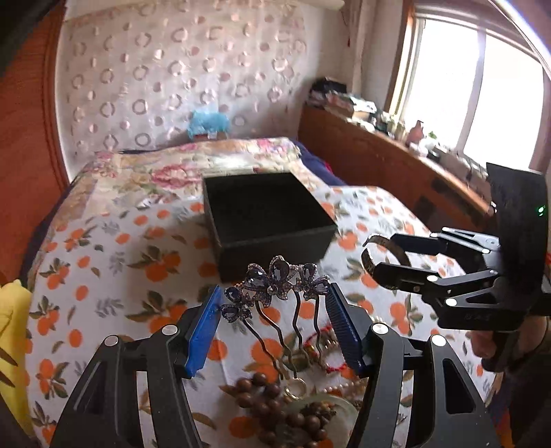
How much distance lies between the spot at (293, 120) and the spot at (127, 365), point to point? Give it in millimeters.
2340 mm
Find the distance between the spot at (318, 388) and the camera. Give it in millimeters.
146 mm
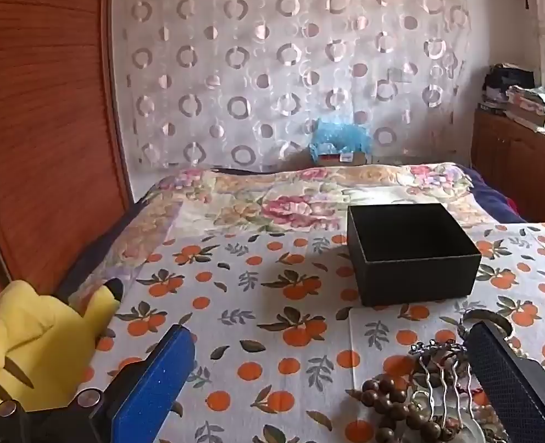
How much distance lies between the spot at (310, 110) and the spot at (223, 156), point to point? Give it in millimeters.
641 mm
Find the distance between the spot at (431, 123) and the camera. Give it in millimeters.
2013 mm
